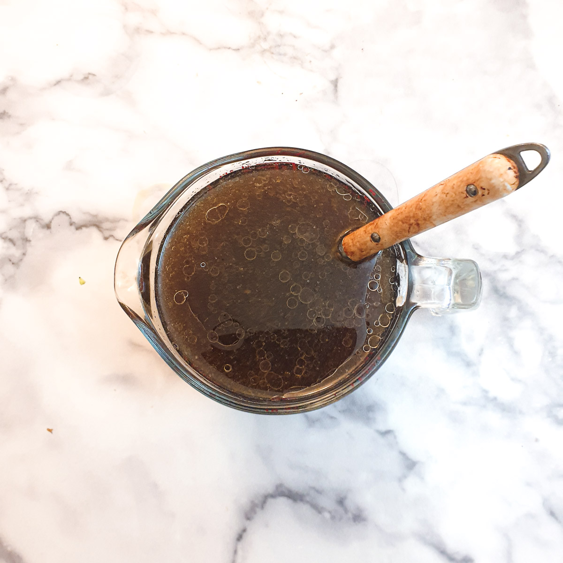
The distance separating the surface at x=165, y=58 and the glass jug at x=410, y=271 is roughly 19.7 centimeters.
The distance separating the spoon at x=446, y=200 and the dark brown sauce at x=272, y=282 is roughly 11.3 centimeters.
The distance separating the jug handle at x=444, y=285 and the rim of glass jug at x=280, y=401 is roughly 10.2 centimeters.
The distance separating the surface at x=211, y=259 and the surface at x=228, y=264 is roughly 0.9 centimeters.
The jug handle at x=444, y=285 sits 34.3 centimeters from the camera.
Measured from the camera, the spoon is 26.1 centimeters away.
